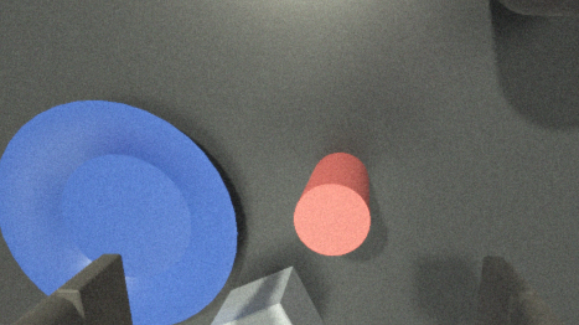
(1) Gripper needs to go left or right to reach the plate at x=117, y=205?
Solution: left
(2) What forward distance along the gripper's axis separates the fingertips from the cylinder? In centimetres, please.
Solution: 6.3
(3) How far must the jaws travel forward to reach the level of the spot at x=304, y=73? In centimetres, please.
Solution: 13.5
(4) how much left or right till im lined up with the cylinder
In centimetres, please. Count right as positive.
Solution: +0.9
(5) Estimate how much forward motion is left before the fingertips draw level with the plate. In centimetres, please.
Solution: 13.8
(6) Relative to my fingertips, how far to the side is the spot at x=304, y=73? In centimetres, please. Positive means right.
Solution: -0.9
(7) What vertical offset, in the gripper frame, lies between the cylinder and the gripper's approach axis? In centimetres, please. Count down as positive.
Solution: -0.7
